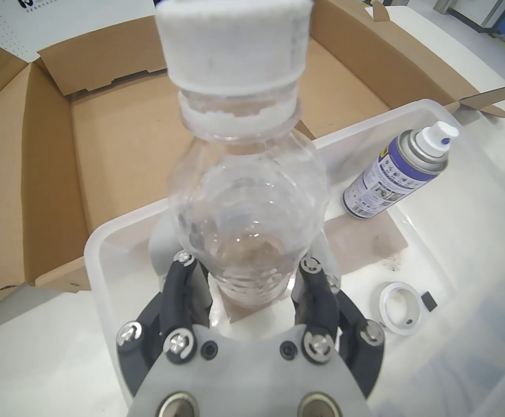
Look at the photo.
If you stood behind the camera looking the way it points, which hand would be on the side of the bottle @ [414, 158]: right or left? right
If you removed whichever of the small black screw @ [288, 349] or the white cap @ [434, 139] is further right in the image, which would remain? the small black screw
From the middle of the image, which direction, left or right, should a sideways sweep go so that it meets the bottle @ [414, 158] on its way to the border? right
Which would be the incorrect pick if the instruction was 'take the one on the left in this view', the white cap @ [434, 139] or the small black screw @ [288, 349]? the white cap
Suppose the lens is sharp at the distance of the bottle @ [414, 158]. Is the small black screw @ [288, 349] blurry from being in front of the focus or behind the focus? in front of the focus
